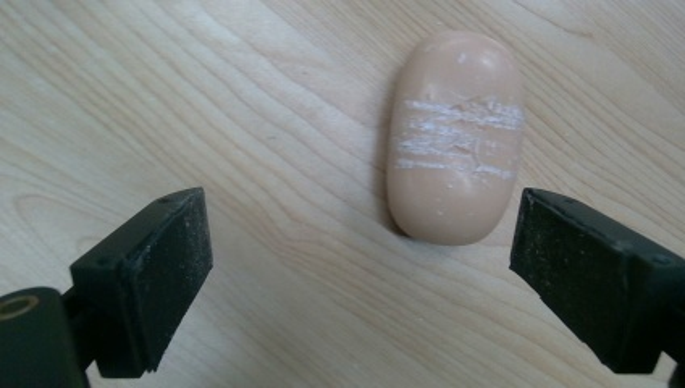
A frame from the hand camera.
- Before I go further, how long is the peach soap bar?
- around 8.8 cm
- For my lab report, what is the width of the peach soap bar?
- 5.4 cm or so.
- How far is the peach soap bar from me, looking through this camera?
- That's 13.9 cm.
